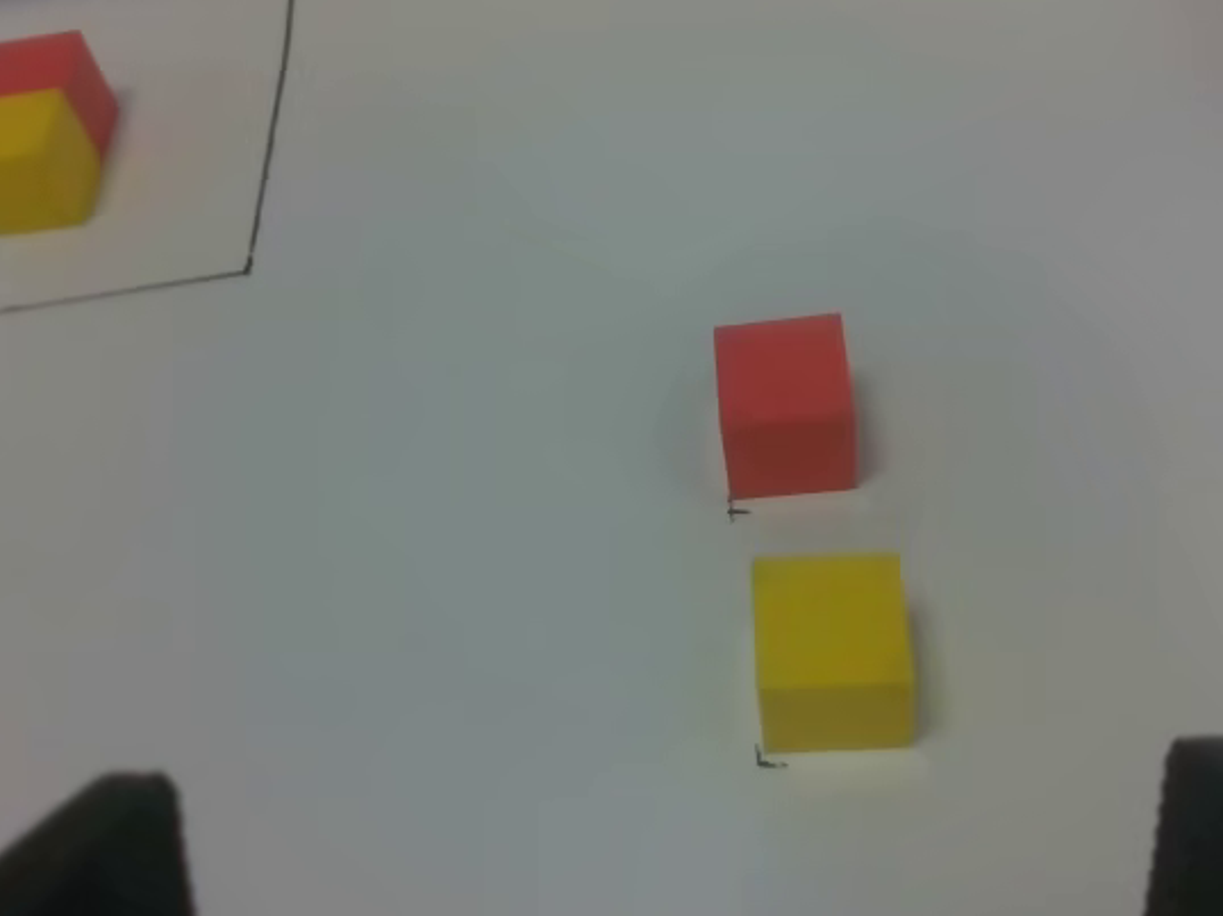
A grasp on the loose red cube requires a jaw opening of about 3.9 cm.
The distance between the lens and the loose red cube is 40.7 cm.
